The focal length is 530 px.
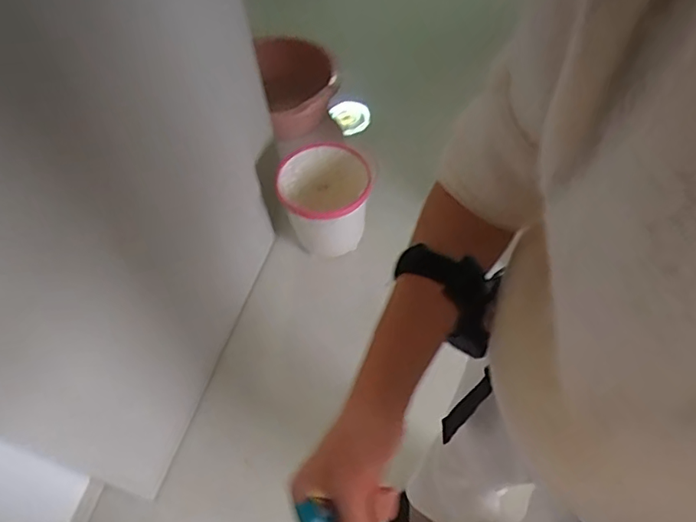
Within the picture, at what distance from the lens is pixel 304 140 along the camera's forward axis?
5.708 feet

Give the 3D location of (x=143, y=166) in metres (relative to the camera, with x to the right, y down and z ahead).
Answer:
(-0.381, -0.176, 0.984)

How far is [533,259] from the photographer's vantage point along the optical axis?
432 millimetres

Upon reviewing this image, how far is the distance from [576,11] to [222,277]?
136.5 centimetres

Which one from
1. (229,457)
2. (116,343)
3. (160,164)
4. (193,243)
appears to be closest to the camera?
(160,164)

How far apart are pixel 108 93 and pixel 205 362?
0.911m

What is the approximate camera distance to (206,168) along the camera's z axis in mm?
1212

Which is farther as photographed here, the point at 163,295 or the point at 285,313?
the point at 285,313

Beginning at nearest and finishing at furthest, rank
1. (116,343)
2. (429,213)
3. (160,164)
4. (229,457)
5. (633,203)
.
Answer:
(633,203)
(429,213)
(160,164)
(116,343)
(229,457)

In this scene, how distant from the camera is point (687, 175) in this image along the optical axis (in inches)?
7.56

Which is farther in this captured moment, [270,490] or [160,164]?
[270,490]

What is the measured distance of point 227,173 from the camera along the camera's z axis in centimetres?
135.0

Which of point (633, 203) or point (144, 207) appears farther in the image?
point (144, 207)

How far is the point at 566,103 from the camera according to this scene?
22.7 centimetres

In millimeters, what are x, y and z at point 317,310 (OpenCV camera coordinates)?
(-91, 147, 1565)

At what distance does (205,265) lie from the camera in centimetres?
138.9

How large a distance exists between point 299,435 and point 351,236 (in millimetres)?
620

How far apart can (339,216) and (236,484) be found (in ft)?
2.662

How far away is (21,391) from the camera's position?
0.937 meters

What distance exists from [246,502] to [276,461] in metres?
0.136

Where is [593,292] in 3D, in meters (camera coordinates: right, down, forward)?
(0.113, 0.015, 0.242)

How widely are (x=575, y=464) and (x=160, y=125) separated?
84.4cm

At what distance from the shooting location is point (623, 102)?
21.9 cm
